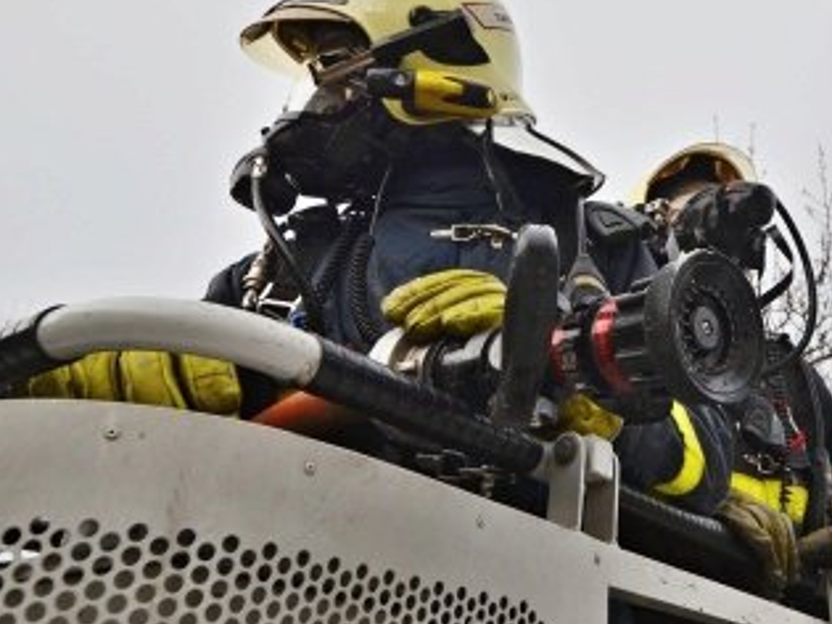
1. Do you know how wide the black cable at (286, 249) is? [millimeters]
About 14 mm
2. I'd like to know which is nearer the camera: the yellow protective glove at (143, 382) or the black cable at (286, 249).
The yellow protective glove
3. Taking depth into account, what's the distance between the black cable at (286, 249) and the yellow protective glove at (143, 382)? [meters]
About 0.346 m
